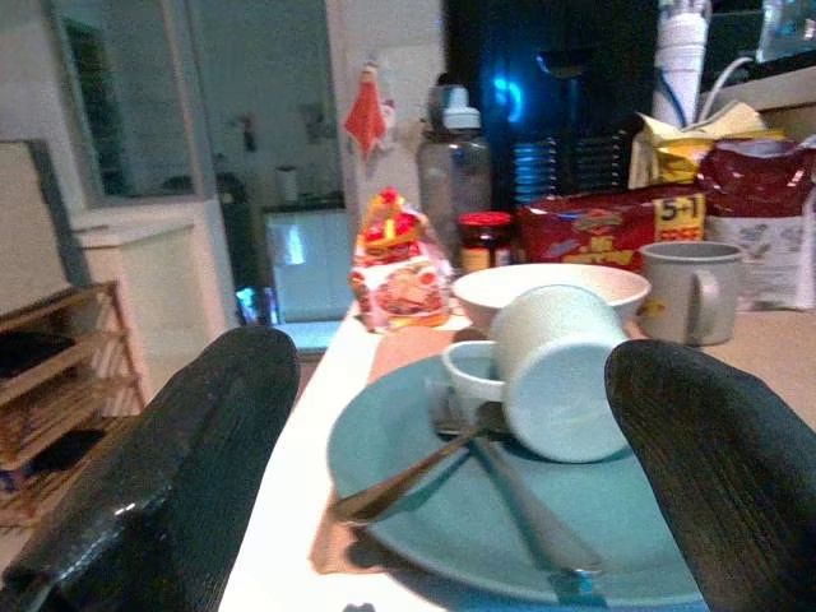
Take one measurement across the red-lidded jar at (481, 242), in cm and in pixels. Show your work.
True span ≈ 5.5 cm
Edge pixels: (462, 242), (511, 242)
Apparent span = 511 − 462 = 49 px
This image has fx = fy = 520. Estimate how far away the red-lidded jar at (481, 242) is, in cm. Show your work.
Depth = focal length × true span ÷ apparent span = 520 × 5.5 ÷ 49 = 58.4 cm
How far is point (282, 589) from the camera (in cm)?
21.7
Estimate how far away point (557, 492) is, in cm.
25.8
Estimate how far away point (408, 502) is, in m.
0.24
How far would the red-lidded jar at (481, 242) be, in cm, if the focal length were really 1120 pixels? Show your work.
Depth = focal length × true span ÷ apparent span = 1120 × 5.5 ÷ 49 = 125.7 cm
